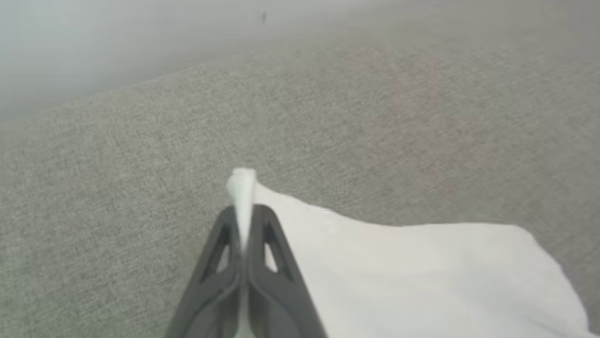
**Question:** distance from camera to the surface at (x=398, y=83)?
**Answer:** Around 24.5 centimeters.

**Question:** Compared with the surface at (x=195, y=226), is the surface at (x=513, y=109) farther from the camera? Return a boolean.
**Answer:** True

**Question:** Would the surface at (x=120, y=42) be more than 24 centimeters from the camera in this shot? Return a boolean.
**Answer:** True

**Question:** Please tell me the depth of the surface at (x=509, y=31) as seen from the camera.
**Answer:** Looks like 29.5 centimeters.

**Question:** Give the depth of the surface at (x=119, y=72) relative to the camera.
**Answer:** Its depth is about 33.8 centimeters.

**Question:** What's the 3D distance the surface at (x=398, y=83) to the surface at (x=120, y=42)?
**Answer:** About 21.6 centimeters apart.

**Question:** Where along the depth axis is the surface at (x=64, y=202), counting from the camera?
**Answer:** About 15.0 centimeters from the camera.

